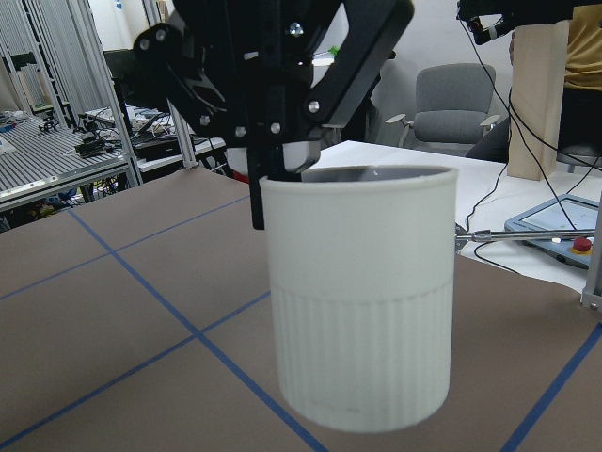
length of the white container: 4.8 in
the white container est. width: 2.9 in
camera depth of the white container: 6.1 in
